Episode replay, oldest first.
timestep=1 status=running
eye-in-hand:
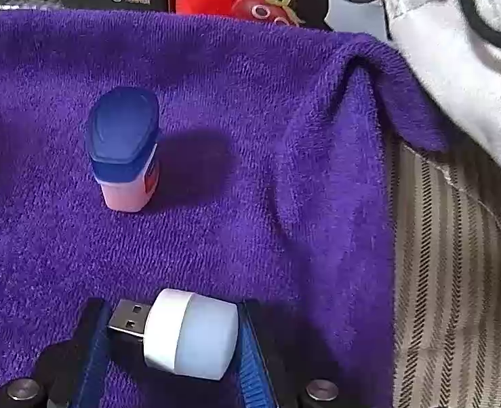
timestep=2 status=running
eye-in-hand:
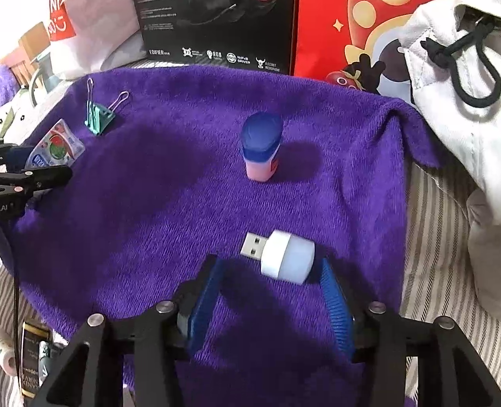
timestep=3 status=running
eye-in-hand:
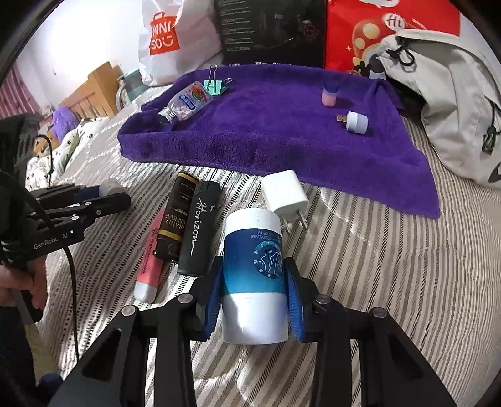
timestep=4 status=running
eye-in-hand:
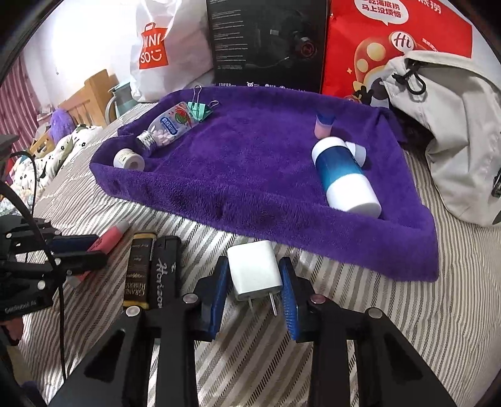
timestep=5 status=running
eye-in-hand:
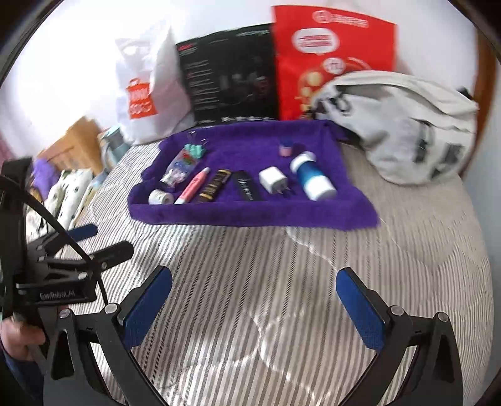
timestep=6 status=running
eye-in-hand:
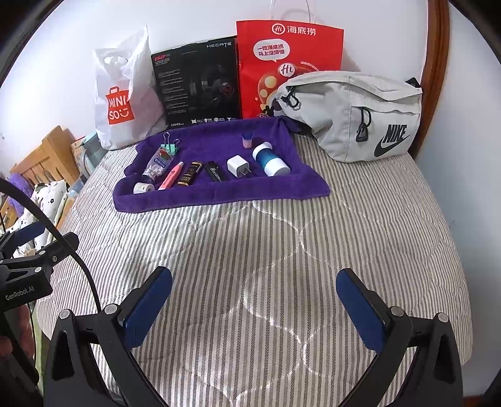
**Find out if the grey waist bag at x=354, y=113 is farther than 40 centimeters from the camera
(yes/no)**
No

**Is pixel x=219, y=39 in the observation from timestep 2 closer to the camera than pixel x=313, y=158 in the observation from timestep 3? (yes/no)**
No

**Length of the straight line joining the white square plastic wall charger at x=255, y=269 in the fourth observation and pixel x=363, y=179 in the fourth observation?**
About 9.7 centimeters

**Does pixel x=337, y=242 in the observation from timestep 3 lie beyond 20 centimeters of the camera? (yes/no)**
No

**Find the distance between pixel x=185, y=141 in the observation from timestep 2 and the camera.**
About 17.6 centimeters

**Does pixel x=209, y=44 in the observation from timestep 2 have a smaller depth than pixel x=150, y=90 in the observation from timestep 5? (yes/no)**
Yes

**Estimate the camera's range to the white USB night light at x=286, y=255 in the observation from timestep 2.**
About 10.6 centimeters

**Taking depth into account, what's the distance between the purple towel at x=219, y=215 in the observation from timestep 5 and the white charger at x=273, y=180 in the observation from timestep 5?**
About 8.6 centimeters

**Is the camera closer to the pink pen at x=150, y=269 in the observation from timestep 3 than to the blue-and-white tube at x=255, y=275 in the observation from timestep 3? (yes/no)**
No

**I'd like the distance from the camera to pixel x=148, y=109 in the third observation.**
About 21.2 centimeters

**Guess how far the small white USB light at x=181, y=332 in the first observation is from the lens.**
About 10.2 centimeters

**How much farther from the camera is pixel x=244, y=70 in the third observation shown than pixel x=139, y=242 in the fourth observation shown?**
12.8 centimeters

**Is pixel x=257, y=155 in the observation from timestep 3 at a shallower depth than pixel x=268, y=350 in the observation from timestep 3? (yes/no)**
No

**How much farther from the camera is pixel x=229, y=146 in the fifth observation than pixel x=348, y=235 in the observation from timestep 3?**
23.3 centimeters

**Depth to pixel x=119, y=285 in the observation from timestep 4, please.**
About 11.8 centimeters

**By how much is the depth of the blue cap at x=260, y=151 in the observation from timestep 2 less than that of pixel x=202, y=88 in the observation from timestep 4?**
13.2 centimeters

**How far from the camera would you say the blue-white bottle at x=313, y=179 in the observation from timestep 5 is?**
About 24.1 centimeters

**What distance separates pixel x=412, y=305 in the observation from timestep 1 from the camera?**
About 14.4 centimeters

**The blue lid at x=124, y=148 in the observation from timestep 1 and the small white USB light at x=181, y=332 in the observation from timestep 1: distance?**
About 5.6 centimeters

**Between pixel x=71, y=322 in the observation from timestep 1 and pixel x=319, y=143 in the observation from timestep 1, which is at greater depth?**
Pixel x=319, y=143 in the observation from timestep 1

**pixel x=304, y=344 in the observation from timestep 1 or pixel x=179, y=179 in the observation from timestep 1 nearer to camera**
Pixel x=304, y=344 in the observation from timestep 1

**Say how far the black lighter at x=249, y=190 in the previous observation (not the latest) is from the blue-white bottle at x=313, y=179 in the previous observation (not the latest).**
About 9.1 centimeters

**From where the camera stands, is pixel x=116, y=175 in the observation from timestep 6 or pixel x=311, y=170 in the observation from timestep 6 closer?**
Pixel x=311, y=170 in the observation from timestep 6

